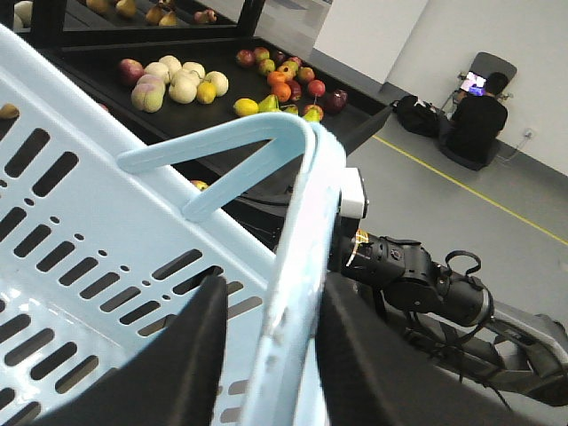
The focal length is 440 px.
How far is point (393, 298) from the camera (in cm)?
49.5
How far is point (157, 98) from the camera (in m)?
1.210
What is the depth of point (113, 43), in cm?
144.7
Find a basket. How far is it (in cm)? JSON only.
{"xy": [111, 240], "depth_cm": 25.4}
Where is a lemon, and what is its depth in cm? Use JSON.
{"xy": [245, 106], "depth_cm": 139.7}
